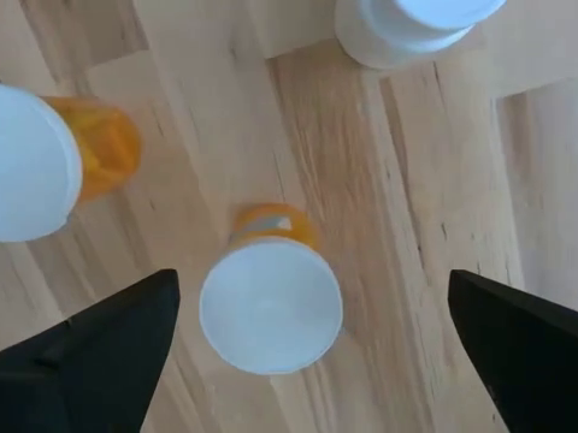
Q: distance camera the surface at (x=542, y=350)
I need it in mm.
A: 74 mm.
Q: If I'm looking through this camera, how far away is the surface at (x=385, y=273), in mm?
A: 186 mm.
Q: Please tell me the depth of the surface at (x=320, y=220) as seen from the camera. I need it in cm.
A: 17.9 cm.
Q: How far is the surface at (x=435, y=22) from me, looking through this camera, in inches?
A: 3.7 in.
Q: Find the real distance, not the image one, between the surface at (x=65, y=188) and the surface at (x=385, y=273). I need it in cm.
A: 13.8 cm.
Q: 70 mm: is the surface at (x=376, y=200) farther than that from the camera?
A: Yes.
